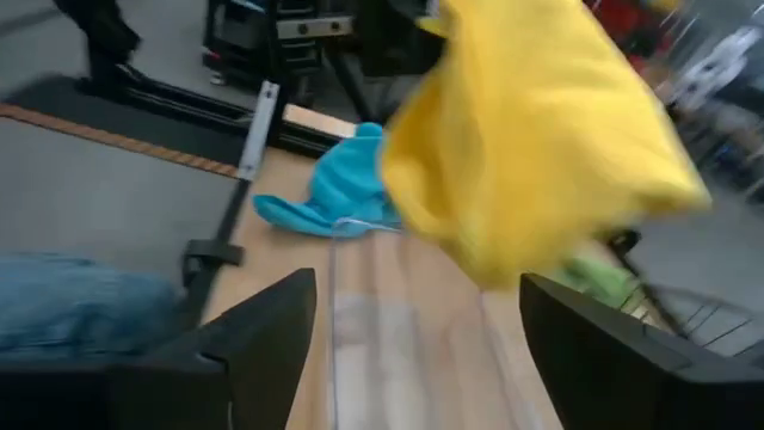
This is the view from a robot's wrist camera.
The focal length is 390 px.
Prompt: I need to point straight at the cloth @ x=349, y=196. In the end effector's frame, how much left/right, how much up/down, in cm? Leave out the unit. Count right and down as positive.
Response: [-6.1, 10.8]

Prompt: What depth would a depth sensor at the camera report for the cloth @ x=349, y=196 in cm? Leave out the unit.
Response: 54.0

